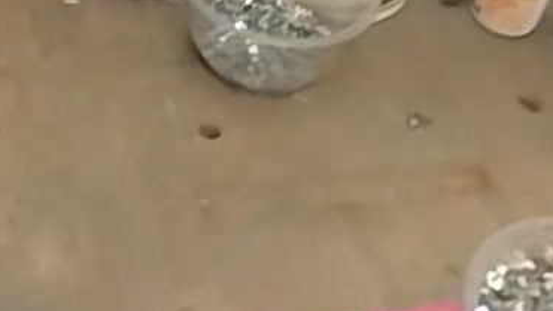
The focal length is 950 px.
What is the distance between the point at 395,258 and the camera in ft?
1.697

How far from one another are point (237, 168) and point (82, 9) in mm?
158

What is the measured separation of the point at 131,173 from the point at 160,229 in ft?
0.127

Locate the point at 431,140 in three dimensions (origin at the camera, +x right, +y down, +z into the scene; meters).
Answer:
(0.090, -0.009, 0.575)

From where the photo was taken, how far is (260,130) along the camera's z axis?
1.798 feet

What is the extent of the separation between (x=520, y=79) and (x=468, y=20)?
55 mm

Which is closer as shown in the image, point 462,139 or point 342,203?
point 342,203

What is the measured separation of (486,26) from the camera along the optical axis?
0.643m

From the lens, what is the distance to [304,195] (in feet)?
1.709

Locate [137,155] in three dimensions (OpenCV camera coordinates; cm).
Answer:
(-7.6, 0.0, 51.9)

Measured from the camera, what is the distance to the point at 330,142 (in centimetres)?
55.1

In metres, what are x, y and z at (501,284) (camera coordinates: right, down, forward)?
(0.097, 0.056, 0.438)

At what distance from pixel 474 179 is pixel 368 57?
104 mm

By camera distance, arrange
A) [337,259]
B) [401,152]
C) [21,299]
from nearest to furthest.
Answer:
1. [21,299]
2. [337,259]
3. [401,152]

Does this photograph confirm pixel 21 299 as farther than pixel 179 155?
No

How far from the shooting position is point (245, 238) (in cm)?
49.8

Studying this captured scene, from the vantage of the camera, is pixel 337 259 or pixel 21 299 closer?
pixel 21 299

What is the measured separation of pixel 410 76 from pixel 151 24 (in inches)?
6.53

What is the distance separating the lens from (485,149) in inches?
22.90

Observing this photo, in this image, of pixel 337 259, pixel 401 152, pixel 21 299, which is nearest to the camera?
pixel 21 299

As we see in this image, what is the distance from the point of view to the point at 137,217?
494mm

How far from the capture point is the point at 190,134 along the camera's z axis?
535 millimetres

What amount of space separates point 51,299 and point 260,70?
0.622ft
